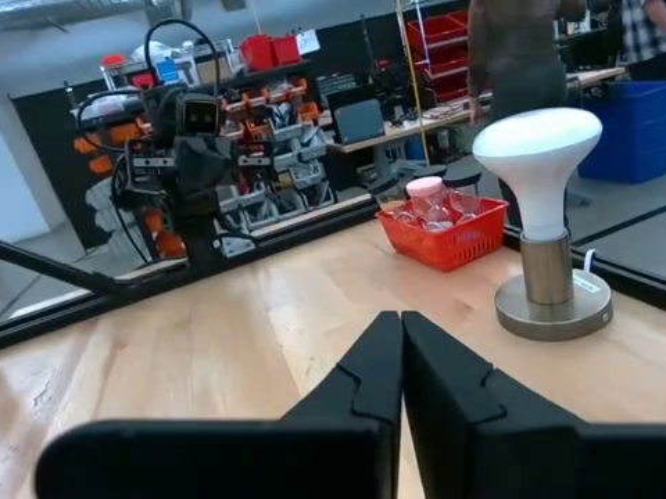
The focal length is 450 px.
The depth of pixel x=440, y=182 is 0.547 m.
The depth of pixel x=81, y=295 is 0.699 m.
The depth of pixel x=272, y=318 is 0.507 m.
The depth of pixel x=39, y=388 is 0.496 m.
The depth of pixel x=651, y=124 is 2.543 m.
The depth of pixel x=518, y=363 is 0.335 m.
